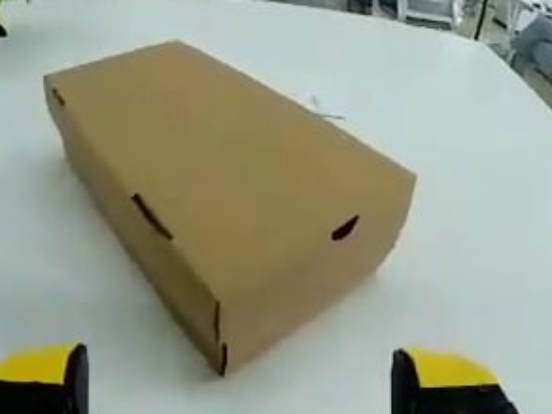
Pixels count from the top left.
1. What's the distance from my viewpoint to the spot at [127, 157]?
Roughly 23.0 centimetres.
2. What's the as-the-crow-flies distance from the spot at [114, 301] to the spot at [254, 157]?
My estimate is 14.0 centimetres.
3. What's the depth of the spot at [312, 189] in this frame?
Around 22.5 centimetres.
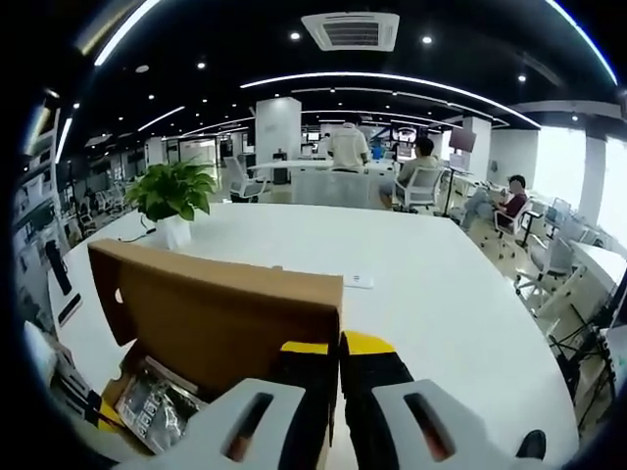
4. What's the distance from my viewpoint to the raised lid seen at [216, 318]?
Roughly 12.2 centimetres.
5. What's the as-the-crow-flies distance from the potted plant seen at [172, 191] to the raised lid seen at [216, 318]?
My estimate is 65.1 centimetres.
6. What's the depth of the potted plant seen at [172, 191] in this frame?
Around 53.8 centimetres.
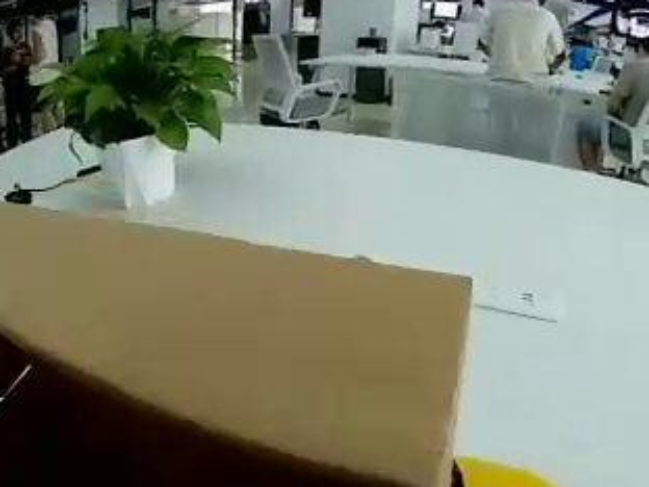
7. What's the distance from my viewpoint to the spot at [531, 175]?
Roughly 84.1 centimetres.
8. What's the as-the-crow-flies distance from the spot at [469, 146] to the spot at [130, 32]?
My estimate is 94.9 centimetres.
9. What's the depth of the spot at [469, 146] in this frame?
Around 119.9 centimetres.
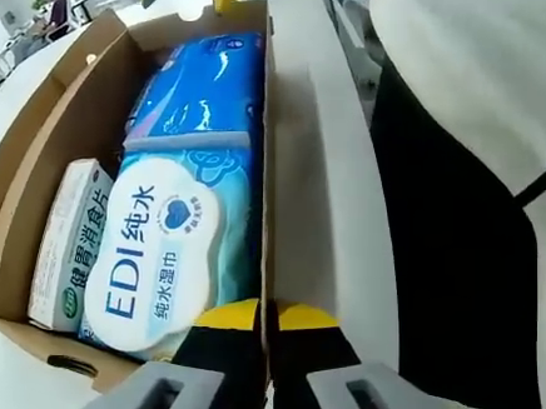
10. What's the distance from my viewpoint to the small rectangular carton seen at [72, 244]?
Roughly 12.7 centimetres.
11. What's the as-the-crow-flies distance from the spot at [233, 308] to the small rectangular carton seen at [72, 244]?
My estimate is 11.0 centimetres.
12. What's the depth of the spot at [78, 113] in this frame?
Around 15.9 centimetres.
